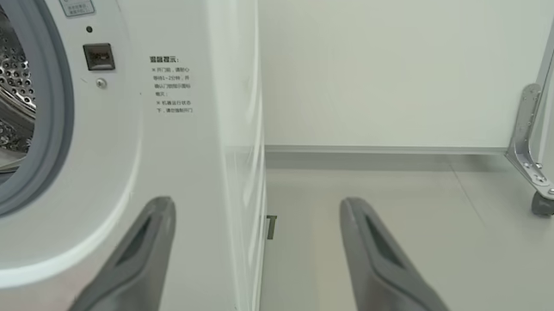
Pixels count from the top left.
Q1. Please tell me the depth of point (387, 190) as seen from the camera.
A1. approximately 95.5 centimetres

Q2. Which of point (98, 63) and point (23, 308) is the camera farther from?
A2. point (23, 308)

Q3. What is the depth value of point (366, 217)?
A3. approximately 9.5 centimetres

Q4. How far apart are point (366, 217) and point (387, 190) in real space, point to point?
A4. approximately 89.0 centimetres

